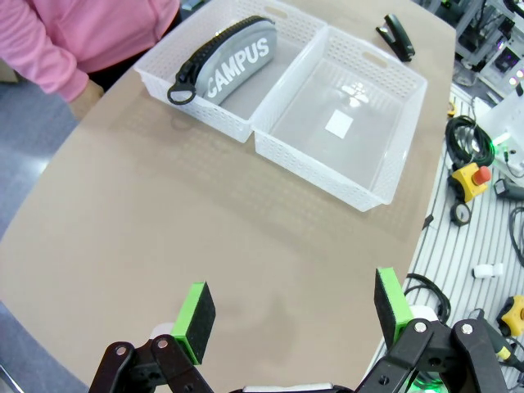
Prompt: Would you mind estimating how wide the small white label at (339, 123) is (cm)? Number only.
Response: 4

Prompt: Which of these two is further from the camera: the small white label at (339, 123), the chunky black plastic zip?
Response: small white label

